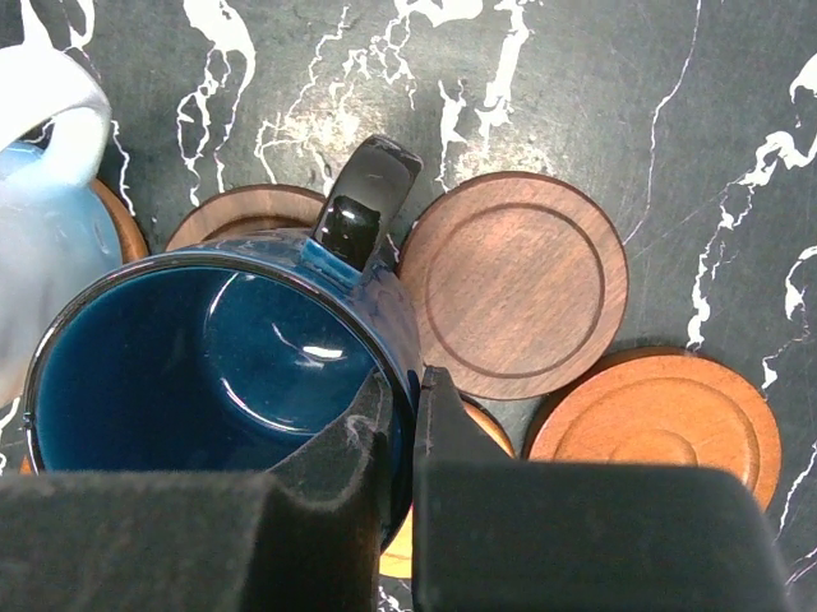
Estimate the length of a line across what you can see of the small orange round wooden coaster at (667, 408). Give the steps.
Actual span ≈ 9.3 cm
Edges: (566, 398), (779, 442)
Span in the image = √((779 − 566)² + (442 − 398)²) = 217 px
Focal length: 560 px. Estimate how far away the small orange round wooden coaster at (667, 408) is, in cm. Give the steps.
Distance = focal length × actual span ÷ span in the image = 560 × 9.3 ÷ 217 = 24.0 cm
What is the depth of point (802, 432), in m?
0.24
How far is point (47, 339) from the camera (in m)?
0.12
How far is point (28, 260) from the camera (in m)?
0.14
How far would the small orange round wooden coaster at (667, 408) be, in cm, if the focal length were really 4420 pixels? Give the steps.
Distance = focal length × actual span ÷ span in the image = 4420 × 9.3 ÷ 217 = 189.4 cm
